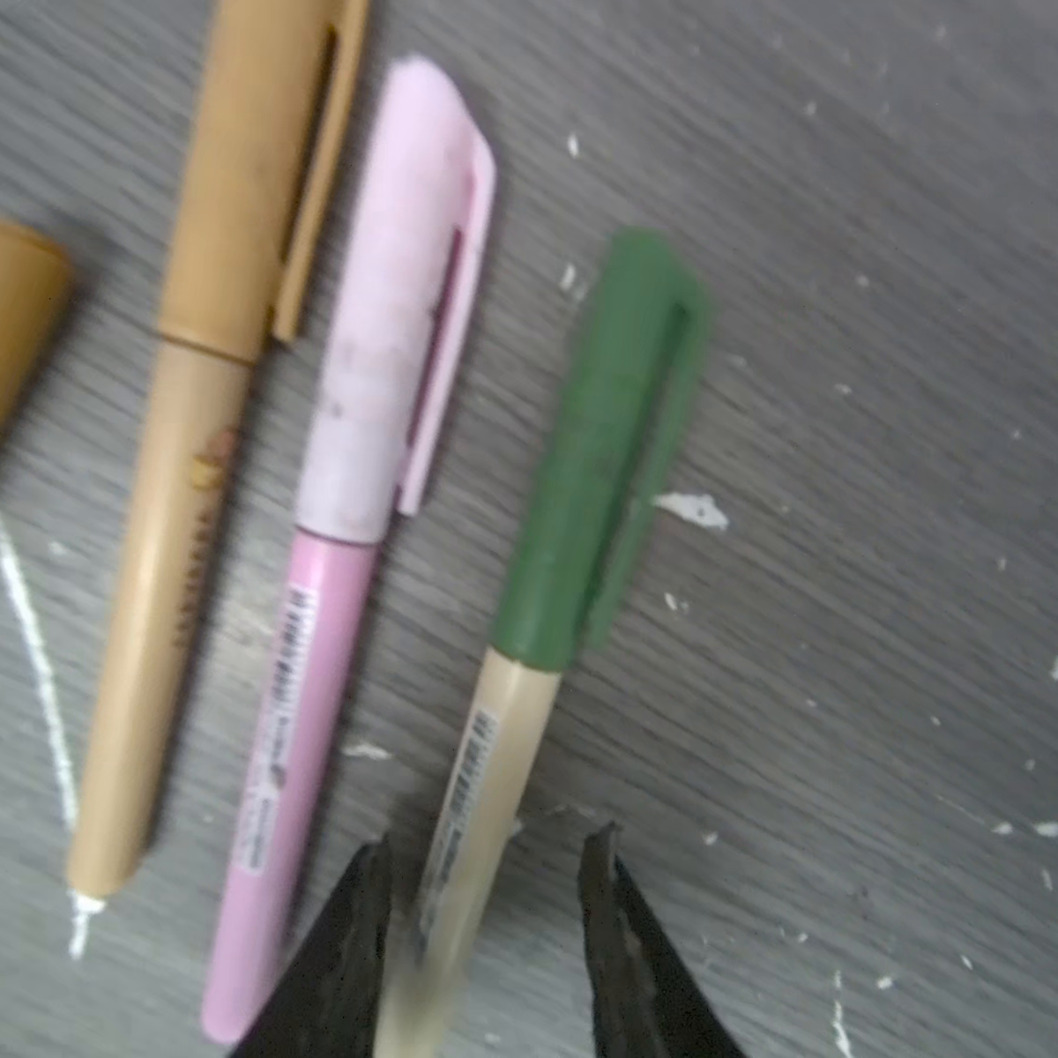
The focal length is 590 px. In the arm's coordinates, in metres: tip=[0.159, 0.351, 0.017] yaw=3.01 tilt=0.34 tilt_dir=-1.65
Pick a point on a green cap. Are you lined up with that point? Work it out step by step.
Green cap: pixel (605, 439)
Going straight down, the gripper lands at: (485, 872)
Error right in the picture: about 0.017 m
Error up in the picture: about 0.064 m
Picture right, in the arm's axes = (cos(yaw), sin(yaw)) = (cos(3.01), sin(3.01)) = (-0.991, 0.131)
Picture up, in the arm's axes = (-sin(yaw), cos(yaw)) = (-0.131, -0.991)
Move = error right * picture right + error up * picture up = 0.017 * (-0.991, 0.131) + 0.064 * (-0.131, -0.991) = (-0.025, -0.061) m
Goal = tip + move = (0.159, 0.351) + (-0.025, -0.061) = (0.134, 0.290) m
Length of the move = sqrt((-0.025)^2 + (-0.061)^2) = 0.066 m
Lined up (within 0.02 m)? 0.066 >= 0.02, so no
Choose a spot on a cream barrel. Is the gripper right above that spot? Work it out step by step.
Cream barrel: pixel (506, 733)
Going straight down, the gripper lands at: (485, 872)
Error right in the picture: about 0.003 m
Error up in the picture: about 0.024 m
Picture right, in the arm's axes = (cos(yaw), sin(yaw)) = (cos(3.01), sin(3.01)) = (-0.991, 0.131)
Picture up, in the arm's axes = (-sin(yaw), cos(yaw)) = (-0.131, -0.991)
Move = error right * picture right + error up * picture up = 0.003 * (-0.991, 0.131) + 0.024 * (-0.131, -0.991) = (-0.006, -0.023) m
Goal = tip + move = (0.159, 0.351) + (-0.006, -0.023) = (0.153, 0.328) m
Length of the move = sqrt((-0.006)^2 + (-0.023)^2) = 0.024 m
Lined up (within 0.02 m)? 0.024 >= 0.02, so no
